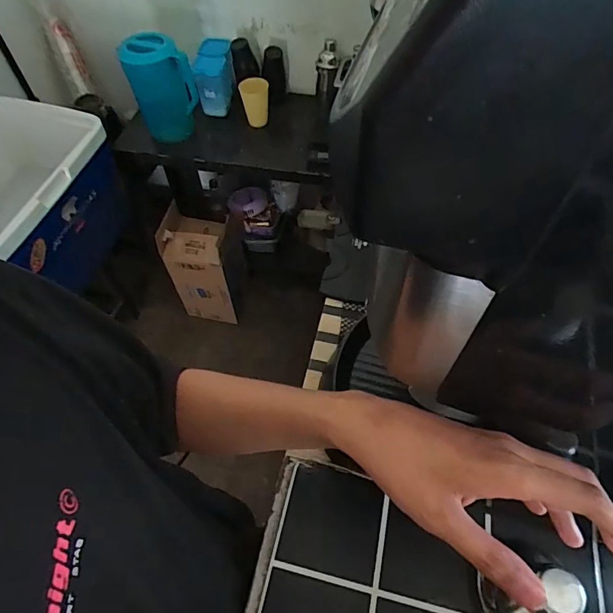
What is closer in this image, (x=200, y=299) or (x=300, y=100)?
(x=300, y=100)

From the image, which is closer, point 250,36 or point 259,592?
point 259,592

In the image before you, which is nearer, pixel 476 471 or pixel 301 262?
pixel 476 471

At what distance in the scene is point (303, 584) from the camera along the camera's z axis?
0.402m

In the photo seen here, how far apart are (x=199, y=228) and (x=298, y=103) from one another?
526 mm

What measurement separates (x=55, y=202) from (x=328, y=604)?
41.60 inches

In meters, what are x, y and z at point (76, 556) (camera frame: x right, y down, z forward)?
(-0.123, 0.134, 0.231)

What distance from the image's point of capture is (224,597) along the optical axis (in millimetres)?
349

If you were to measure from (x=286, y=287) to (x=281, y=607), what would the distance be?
1450mm

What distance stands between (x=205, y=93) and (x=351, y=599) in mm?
1423

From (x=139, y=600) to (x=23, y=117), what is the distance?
133.9 centimetres

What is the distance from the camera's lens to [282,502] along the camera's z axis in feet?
1.458

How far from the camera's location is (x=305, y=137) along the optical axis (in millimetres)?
1406

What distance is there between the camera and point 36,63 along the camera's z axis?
139.9cm

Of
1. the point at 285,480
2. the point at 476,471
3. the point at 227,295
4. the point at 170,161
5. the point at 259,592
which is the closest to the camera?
the point at 476,471

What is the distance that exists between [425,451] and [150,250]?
171.8 cm

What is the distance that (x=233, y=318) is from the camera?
1713mm

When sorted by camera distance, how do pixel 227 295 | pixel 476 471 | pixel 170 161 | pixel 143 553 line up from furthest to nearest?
pixel 227 295 > pixel 170 161 > pixel 143 553 > pixel 476 471

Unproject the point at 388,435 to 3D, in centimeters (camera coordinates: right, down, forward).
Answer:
(4.9, 7.7, 25.7)

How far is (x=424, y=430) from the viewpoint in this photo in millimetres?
254

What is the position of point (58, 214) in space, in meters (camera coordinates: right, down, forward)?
(-0.617, -0.229, 1.071)

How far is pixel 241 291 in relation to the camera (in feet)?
5.968

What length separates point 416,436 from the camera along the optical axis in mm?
252
